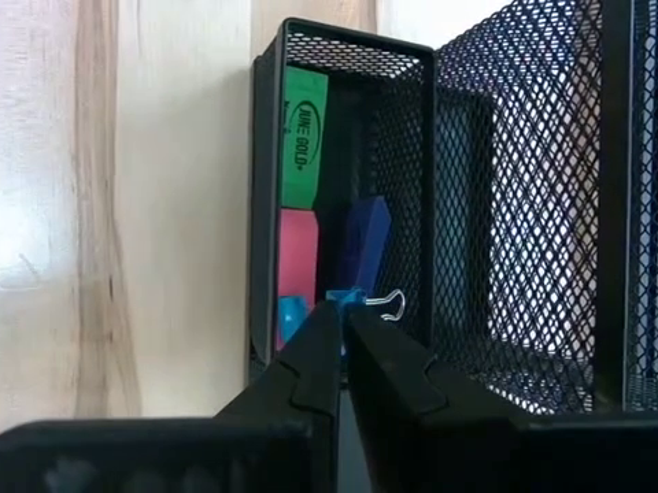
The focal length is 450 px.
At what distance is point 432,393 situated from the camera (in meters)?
0.065

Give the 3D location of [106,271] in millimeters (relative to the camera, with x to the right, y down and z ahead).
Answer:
(-72, 8, 141)

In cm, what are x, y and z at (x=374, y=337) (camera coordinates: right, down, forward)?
(0.9, 1.7, 8.6)

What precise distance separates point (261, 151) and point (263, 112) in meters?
0.012

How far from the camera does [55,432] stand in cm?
3.4

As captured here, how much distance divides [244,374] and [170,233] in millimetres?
57

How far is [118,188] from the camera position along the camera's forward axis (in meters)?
0.142

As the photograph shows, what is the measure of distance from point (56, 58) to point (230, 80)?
5.4cm

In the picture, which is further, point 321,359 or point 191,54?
point 191,54

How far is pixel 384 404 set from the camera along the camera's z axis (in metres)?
0.076

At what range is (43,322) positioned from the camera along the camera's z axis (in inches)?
5.28

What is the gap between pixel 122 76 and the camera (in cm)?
14.1

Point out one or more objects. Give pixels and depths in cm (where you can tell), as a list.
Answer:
- pink eraser (299, 254): 15.7 cm
- small blue clip (347, 299)
- black mesh organizer (422, 82)
- green eraser (303, 137): 15.7 cm

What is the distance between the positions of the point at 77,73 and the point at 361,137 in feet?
0.326

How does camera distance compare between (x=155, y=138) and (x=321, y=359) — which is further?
(x=155, y=138)

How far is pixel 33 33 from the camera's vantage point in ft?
0.429

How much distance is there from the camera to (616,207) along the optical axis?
0.306ft

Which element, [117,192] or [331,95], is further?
[331,95]
